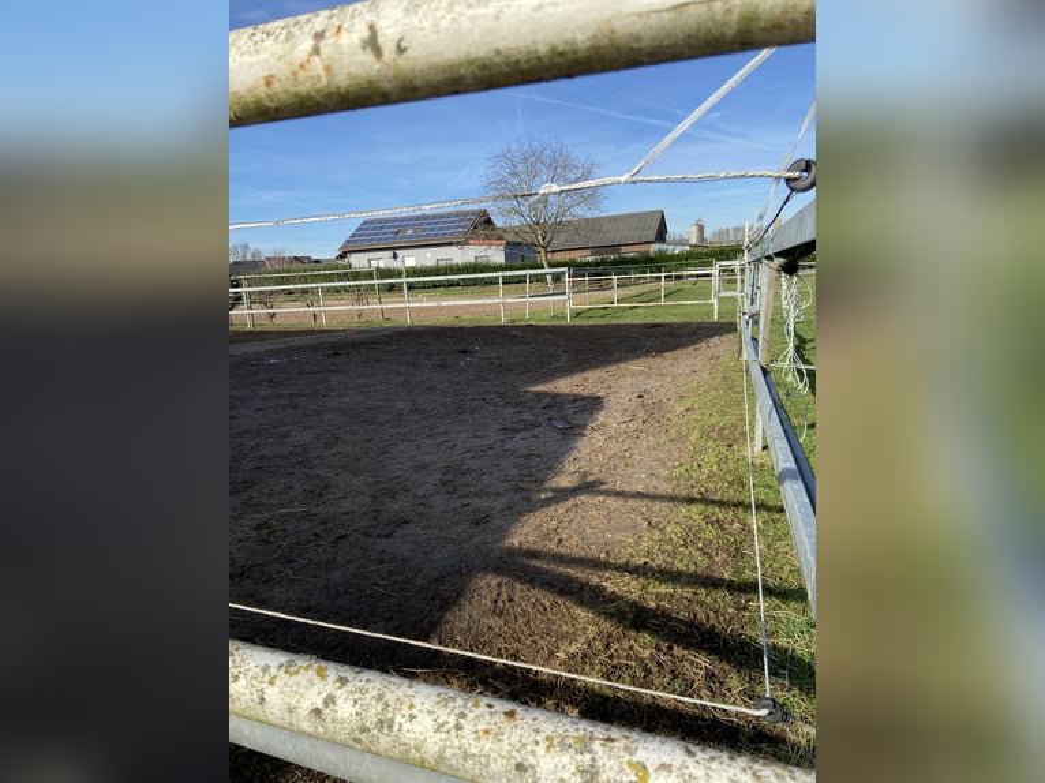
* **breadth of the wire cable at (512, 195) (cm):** 1.0
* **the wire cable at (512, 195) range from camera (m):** 1.673
